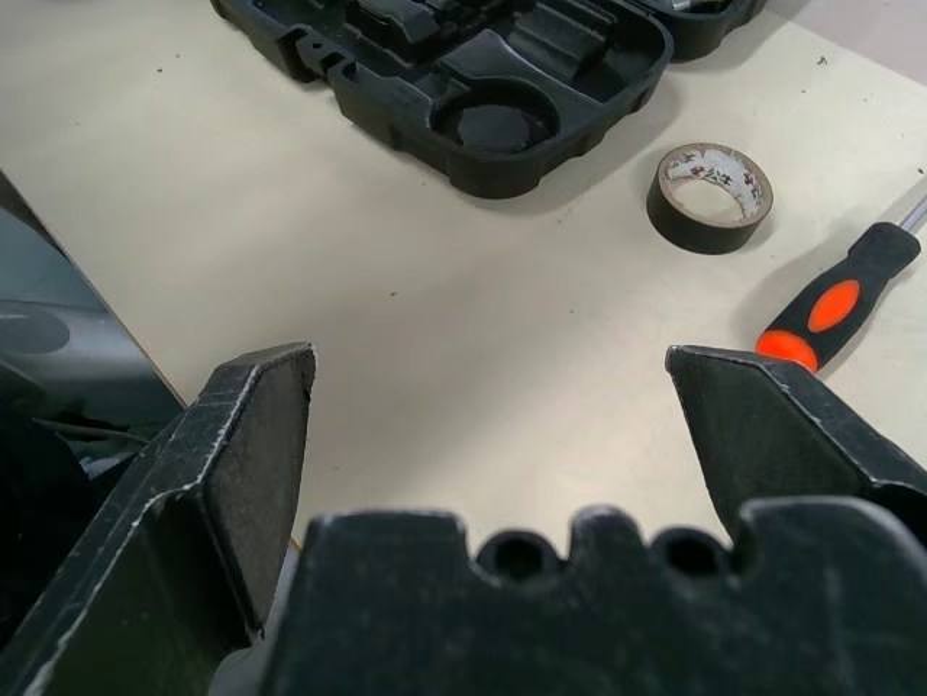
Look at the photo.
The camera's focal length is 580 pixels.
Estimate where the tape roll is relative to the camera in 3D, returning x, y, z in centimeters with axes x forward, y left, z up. [26.2, -12.1, 8.2]
